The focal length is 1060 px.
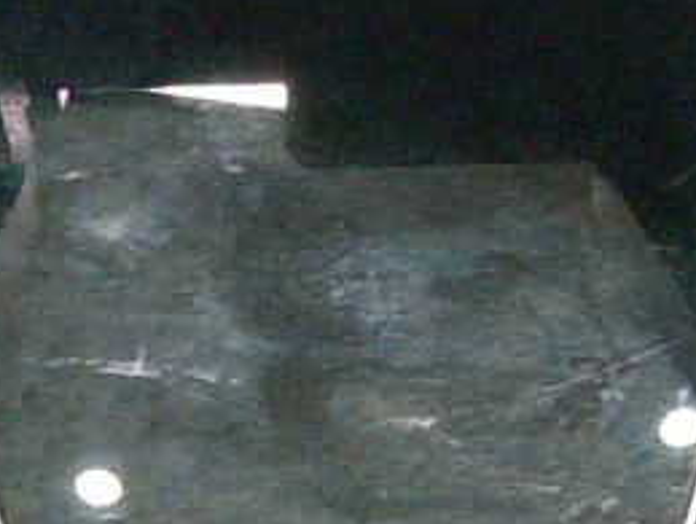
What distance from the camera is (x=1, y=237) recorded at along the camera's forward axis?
0.09 meters

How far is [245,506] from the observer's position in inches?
4.27

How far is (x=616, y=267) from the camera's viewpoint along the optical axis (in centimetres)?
9.0

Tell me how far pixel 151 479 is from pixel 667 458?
1.96 inches

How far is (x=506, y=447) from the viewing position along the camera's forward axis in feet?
0.34

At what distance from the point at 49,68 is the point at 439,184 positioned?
3.1 centimetres

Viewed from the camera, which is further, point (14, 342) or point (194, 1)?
point (14, 342)

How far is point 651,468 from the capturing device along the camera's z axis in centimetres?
10.6

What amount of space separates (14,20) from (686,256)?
57mm

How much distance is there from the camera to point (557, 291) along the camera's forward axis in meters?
0.09

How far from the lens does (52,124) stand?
79mm

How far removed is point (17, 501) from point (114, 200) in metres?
0.04

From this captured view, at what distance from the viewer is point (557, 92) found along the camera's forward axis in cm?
7.8

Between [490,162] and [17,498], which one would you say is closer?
[490,162]

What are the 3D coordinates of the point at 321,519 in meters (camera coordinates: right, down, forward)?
(-0.003, 0.026, 0.110)

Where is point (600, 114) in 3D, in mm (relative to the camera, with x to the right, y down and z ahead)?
(19, -11, 79)

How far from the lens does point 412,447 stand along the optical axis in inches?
4.09

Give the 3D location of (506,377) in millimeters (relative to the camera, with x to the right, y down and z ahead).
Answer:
(14, 10, 98)

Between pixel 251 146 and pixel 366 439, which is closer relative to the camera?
pixel 251 146
